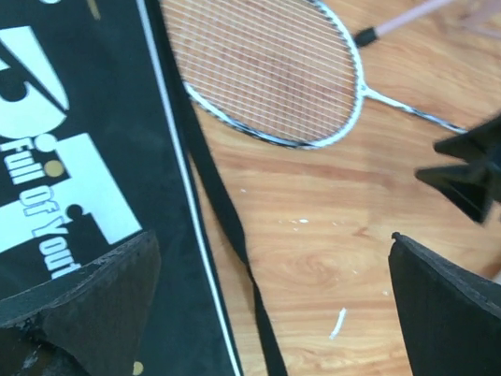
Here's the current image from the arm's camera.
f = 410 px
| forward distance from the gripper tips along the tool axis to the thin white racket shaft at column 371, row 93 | 0.316 m. |
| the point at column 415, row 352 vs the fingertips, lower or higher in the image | Lower. |
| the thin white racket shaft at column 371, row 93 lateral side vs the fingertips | Right. |
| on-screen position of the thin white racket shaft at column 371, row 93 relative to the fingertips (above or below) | Above. |
